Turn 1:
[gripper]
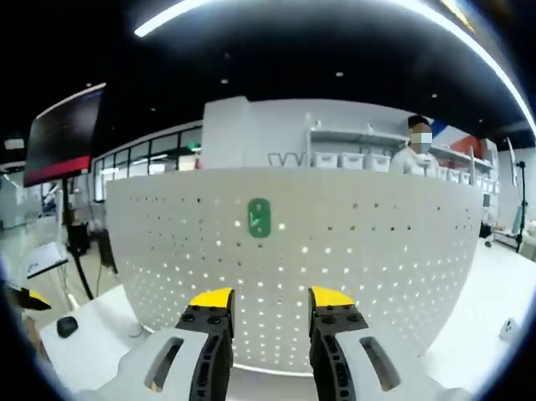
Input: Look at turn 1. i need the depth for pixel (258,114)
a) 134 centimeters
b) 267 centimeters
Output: b
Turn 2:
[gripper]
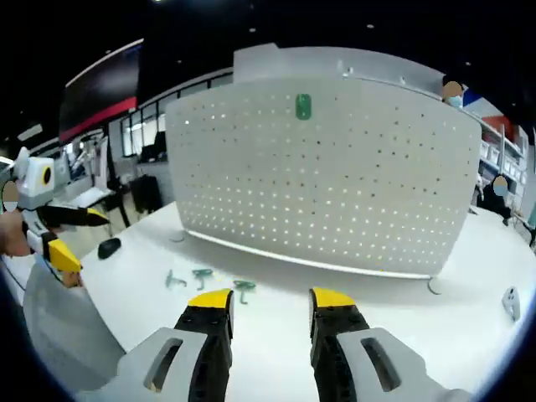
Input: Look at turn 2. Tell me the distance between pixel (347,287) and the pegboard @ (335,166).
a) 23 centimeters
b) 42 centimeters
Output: a
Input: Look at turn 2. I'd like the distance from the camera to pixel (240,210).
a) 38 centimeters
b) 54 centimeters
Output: a
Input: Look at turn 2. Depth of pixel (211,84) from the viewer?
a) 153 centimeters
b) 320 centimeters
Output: b
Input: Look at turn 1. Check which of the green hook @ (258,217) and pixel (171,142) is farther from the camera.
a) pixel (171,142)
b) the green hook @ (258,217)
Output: a
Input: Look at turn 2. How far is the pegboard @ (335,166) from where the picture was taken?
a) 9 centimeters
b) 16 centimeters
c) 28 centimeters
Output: c
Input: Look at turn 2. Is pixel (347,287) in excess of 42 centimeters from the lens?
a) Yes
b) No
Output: b
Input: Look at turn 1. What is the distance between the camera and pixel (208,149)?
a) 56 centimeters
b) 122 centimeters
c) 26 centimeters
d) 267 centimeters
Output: d
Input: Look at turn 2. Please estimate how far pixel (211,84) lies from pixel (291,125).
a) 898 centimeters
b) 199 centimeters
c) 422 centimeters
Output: c
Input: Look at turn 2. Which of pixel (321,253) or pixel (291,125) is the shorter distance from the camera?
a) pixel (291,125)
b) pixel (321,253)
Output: a
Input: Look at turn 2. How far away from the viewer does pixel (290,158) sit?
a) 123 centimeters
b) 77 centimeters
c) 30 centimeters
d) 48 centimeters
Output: c
